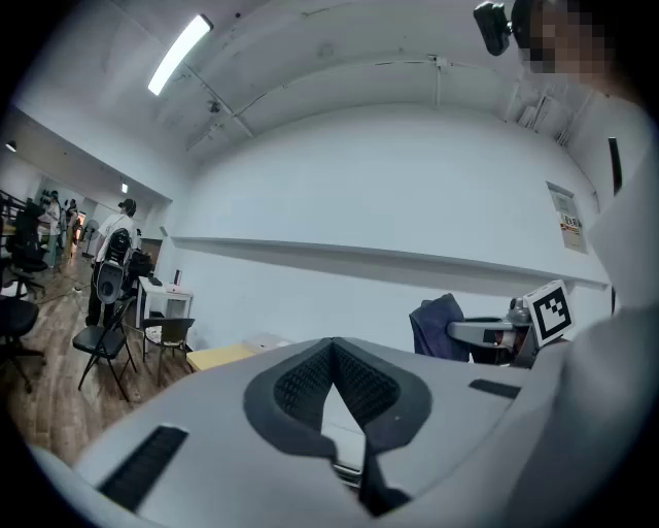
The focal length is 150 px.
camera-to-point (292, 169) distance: 117 cm
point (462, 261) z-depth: 68 cm
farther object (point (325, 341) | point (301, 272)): point (301, 272)
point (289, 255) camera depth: 115 cm
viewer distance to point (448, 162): 76 cm
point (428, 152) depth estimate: 82 cm
